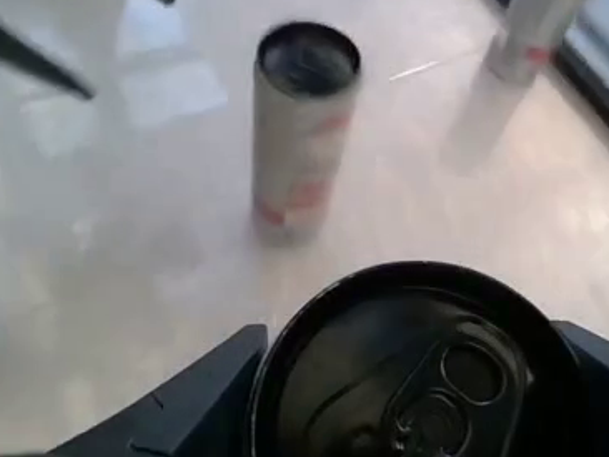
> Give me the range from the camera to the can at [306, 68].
about 0.275 m
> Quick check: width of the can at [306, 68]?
about 0.053 m
